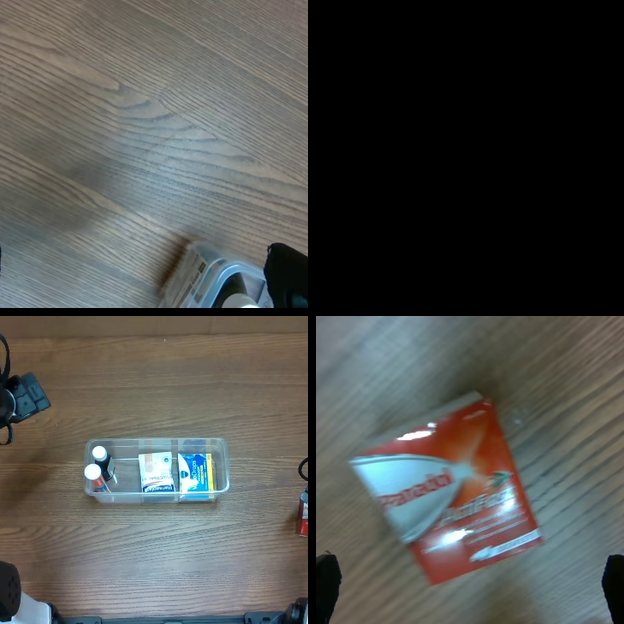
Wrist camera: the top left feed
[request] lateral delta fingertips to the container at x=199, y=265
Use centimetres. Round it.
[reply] 7 right
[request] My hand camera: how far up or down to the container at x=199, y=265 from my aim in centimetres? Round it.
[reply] 16 down
